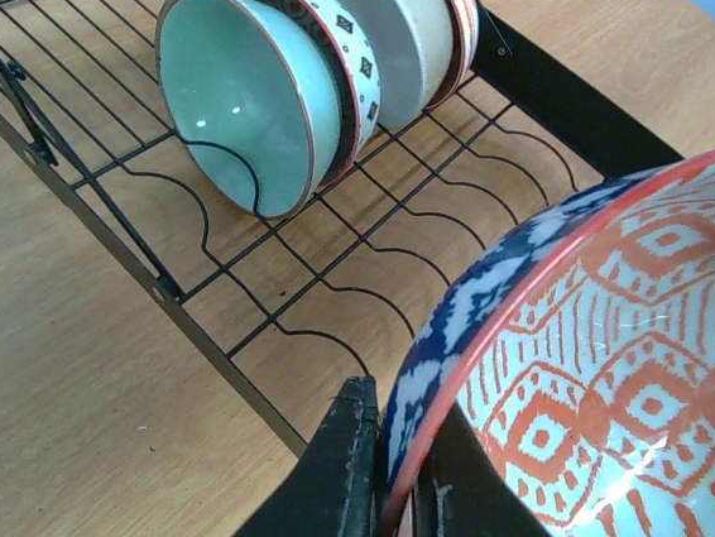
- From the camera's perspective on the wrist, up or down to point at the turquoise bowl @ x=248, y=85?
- up
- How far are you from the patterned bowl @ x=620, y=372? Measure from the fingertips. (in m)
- 0.066 metres
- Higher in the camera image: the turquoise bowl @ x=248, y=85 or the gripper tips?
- the turquoise bowl @ x=248, y=85
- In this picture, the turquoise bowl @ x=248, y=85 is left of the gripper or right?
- left
